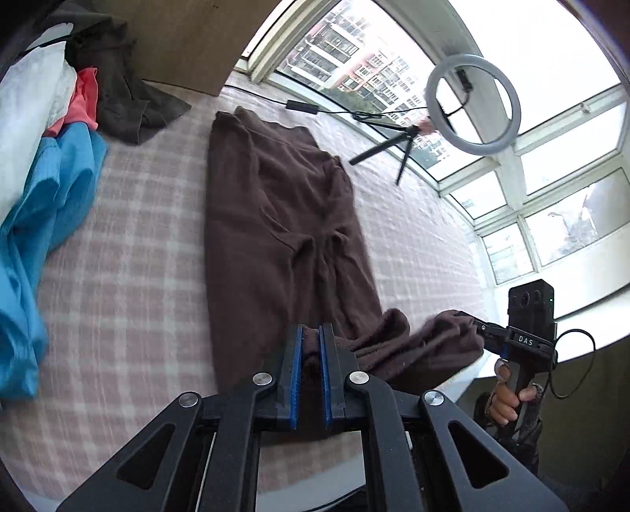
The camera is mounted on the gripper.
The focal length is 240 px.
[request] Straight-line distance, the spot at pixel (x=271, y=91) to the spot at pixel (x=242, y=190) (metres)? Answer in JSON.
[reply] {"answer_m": 0.359}
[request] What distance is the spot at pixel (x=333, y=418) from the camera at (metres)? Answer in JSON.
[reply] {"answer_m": 0.064}
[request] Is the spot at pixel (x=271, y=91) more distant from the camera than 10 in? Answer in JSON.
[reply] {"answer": true}
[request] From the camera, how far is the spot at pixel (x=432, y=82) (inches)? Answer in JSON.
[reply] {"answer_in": 15.3}
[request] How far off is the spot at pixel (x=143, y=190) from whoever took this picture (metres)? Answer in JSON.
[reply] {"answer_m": 0.229}
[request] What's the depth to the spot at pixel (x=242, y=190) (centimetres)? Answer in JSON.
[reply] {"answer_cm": 29.1}
